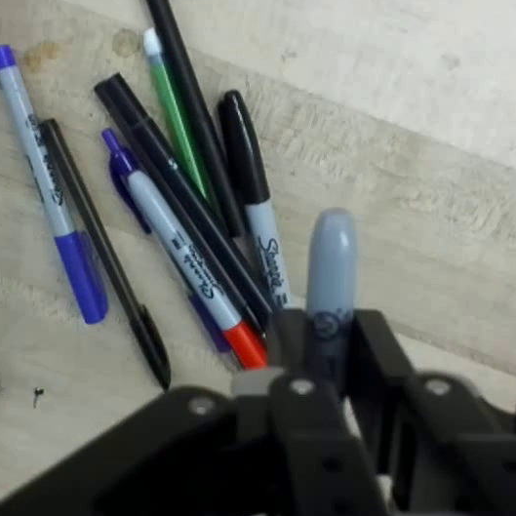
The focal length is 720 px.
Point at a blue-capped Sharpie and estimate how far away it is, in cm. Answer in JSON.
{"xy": [68, 239], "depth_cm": 34.2}
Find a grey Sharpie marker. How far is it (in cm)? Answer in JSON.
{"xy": [233, 110], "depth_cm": 30.8}
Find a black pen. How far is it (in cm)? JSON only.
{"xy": [151, 344], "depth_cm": 36.1}
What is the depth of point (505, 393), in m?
0.353
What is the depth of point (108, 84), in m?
0.310
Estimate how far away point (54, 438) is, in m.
0.404
